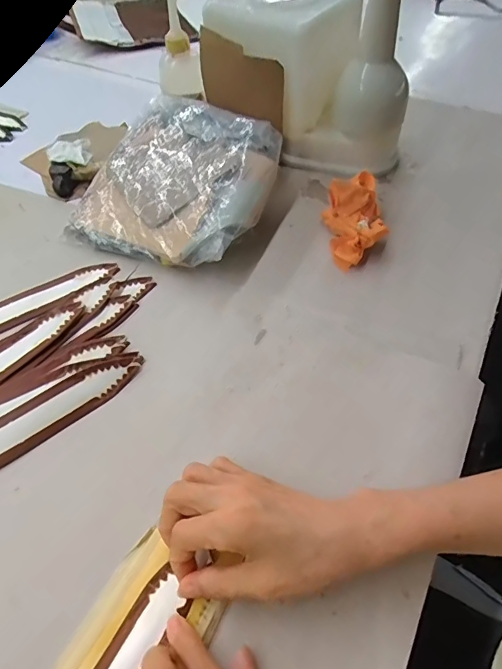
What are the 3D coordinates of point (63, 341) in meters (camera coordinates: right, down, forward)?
(-0.177, 0.007, 0.424)

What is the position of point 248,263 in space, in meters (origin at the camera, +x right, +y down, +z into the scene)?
(-0.003, -0.078, 0.491)

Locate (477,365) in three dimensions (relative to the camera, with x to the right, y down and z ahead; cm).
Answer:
(19.9, 2.7, 39.3)

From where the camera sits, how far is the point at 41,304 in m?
0.47

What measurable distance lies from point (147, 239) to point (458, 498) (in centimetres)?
38.3

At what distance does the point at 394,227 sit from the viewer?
1.651 feet

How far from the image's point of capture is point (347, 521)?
0.27 metres

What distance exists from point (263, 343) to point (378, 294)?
0.435ft

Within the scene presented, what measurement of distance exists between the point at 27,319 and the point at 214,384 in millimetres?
203

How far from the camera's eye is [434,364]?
1.268 ft

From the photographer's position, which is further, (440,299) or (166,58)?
(166,58)

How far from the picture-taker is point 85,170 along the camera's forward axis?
1.909 ft

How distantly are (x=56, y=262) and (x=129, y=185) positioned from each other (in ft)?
0.41

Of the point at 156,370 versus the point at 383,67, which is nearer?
the point at 156,370

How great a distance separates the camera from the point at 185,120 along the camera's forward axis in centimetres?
55.4

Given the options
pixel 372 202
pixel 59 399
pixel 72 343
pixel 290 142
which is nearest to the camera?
pixel 59 399

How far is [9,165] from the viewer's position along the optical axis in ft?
2.08

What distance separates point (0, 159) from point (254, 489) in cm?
62.0

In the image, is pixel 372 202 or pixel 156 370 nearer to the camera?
pixel 156 370

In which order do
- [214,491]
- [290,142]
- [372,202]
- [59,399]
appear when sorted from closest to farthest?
[214,491] → [59,399] → [372,202] → [290,142]

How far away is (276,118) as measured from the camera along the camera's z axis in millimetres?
556

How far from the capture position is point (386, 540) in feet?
0.86

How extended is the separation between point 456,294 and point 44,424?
1.295 ft
